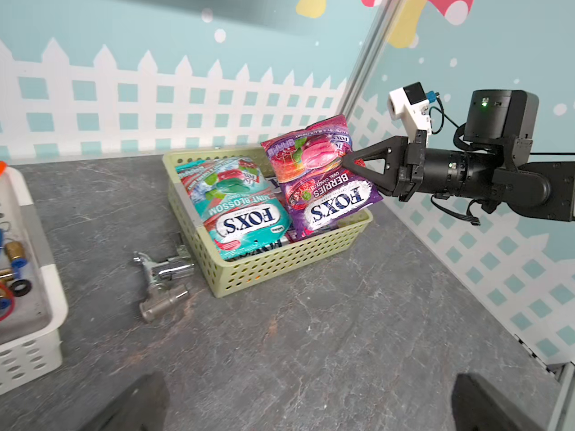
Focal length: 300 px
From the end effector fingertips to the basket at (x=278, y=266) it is 35 centimeters.
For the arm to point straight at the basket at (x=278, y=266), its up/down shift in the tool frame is 16 centimeters down.
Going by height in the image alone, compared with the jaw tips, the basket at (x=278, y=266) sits higher.
